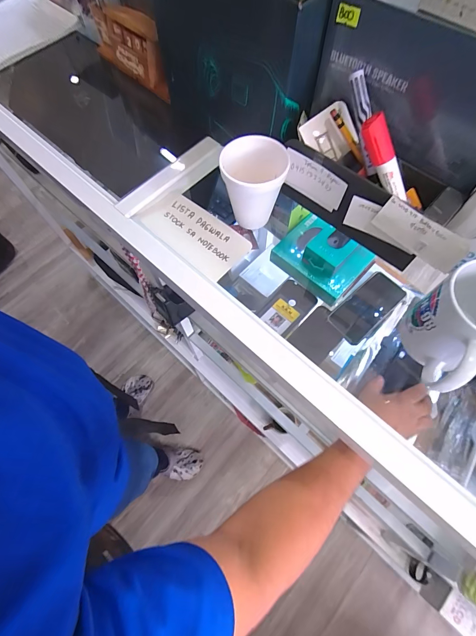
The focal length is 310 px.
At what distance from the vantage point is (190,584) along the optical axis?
218 mm

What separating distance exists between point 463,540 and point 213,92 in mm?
561

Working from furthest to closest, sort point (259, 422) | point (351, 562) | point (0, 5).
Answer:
point (351, 562) > point (259, 422) > point (0, 5)

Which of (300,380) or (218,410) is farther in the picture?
(218,410)

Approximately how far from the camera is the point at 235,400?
1062 millimetres

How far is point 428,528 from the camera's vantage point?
48.9cm

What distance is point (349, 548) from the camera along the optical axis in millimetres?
1134

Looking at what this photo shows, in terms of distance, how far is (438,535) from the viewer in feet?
1.581

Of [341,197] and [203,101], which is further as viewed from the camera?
[203,101]

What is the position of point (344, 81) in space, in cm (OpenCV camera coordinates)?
(11.3, -25.1, 32.8)

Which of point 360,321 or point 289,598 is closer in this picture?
point 360,321

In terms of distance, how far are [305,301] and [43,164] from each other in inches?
19.93

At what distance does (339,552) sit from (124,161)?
4.968 ft

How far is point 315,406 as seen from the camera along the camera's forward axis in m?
0.326

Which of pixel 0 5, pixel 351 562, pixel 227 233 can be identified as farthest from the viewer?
pixel 351 562

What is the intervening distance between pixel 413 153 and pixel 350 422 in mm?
294

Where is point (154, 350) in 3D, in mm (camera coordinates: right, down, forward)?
(-387, 151, 1415)

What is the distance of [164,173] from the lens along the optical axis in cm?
45.5

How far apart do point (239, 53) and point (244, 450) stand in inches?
48.33

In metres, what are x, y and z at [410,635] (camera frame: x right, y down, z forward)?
(0.572, 1.054, 1.034)

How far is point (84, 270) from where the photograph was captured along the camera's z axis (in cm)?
152.8

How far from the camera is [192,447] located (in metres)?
1.272

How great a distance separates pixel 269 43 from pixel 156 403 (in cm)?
125.4
